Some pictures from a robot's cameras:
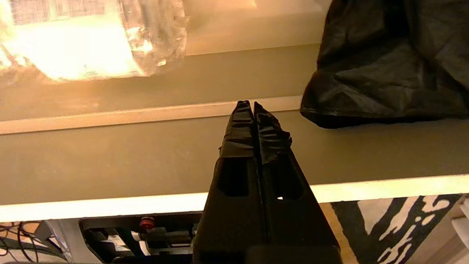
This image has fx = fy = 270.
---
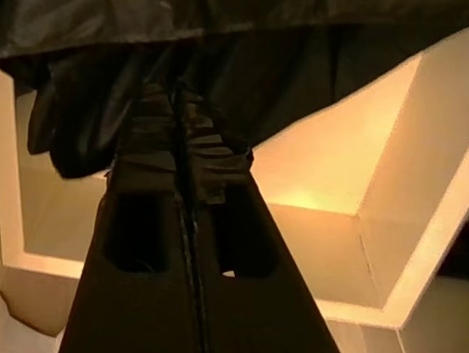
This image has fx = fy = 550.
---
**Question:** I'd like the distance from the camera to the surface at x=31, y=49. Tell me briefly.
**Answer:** It's about 14.4 cm away.

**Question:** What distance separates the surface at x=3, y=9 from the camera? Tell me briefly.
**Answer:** The surface at x=3, y=9 sits about 14.3 cm away.

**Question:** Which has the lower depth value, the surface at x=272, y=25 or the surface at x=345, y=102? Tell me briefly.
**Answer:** I'd say the surface at x=272, y=25.

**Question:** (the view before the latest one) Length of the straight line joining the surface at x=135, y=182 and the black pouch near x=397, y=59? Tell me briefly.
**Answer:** Around 16.2 cm.

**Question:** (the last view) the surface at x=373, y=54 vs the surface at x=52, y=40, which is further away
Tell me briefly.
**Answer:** The farther one is the surface at x=373, y=54.

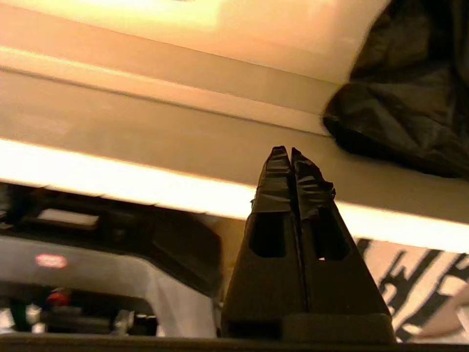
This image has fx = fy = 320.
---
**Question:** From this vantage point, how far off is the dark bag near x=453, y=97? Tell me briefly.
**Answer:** 15.4 cm or so.

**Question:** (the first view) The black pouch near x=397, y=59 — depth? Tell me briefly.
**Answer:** The black pouch near x=397, y=59 sits about 15.0 cm away.

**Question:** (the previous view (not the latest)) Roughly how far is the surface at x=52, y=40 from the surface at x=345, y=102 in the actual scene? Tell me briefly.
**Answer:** Approximately 16.9 cm.

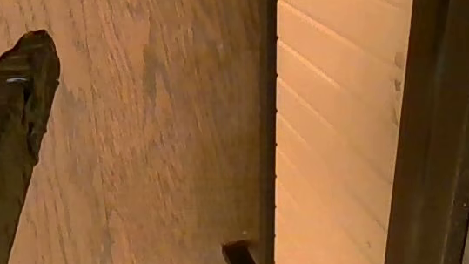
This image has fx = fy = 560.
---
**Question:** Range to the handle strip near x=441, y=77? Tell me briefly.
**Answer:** Close to 14.4 cm.

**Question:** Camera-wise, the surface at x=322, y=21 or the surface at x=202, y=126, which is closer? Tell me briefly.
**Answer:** The surface at x=322, y=21, it seems.

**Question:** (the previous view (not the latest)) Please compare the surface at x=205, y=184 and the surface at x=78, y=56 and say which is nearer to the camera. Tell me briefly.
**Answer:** The nearer one is the surface at x=205, y=184.

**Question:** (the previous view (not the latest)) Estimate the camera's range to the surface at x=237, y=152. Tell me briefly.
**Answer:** 15.1 cm, roughly.

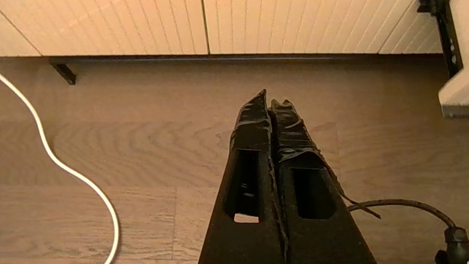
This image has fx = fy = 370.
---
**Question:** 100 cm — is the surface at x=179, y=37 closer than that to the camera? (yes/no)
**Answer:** Yes

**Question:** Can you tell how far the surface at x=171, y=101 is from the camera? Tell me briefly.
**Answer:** It's 74.7 cm away.

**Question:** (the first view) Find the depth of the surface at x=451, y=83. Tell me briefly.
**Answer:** Around 16.1 cm.

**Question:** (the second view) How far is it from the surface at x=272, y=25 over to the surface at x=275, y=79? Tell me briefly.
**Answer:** 4.3 cm or so.

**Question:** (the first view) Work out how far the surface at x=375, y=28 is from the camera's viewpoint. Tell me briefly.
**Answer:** Somewhere near 15.1 cm.

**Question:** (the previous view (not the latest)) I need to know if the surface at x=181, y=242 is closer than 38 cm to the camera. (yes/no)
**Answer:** No

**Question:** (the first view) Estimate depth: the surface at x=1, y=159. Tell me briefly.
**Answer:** About 17.5 cm.

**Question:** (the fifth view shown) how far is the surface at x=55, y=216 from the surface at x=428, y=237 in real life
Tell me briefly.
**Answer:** They're about 68.0 cm apart.

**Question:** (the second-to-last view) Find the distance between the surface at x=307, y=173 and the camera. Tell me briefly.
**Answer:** About 28.3 cm from the camera.

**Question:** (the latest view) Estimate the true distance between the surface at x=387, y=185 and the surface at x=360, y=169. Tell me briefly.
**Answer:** roughly 5.6 cm

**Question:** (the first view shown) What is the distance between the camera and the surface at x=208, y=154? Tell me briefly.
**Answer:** Close to 16.6 cm.

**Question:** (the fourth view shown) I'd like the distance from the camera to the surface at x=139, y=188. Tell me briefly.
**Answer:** It's 43.8 cm away.

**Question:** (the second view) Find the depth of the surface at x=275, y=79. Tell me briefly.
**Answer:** Close to 20.6 cm.

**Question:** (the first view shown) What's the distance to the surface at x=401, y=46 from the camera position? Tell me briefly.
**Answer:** It's 14.6 cm away.

